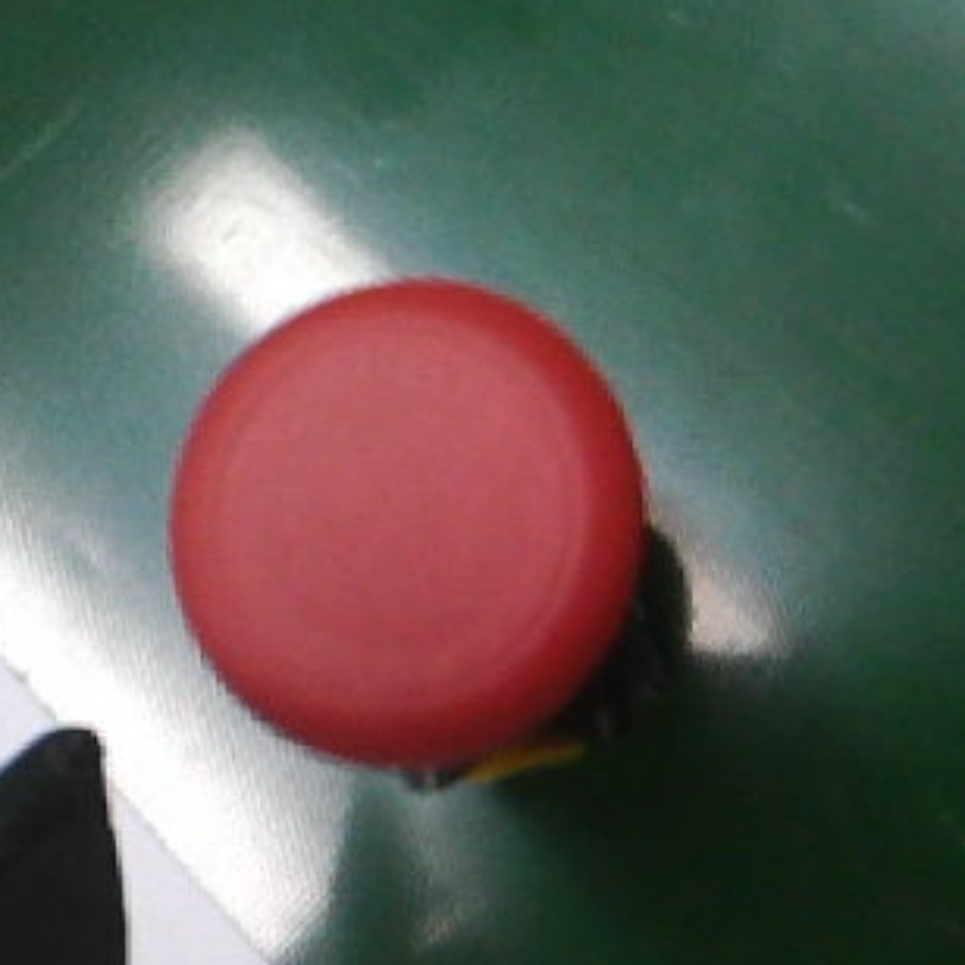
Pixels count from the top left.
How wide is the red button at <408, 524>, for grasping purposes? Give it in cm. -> The width of the red button at <408, 524> is 3.6cm.
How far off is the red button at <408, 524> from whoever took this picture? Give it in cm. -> The red button at <408, 524> appears at a camera distance of 11.3cm.
